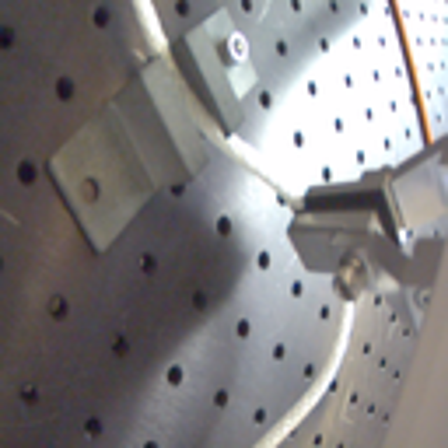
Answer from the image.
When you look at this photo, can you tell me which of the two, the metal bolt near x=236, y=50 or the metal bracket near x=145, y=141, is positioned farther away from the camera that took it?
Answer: The metal bolt.
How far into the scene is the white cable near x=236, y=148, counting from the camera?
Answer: 5.0 in.
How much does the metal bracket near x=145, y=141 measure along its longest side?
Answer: 1.7 in.
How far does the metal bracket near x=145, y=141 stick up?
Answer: 1.1 in.
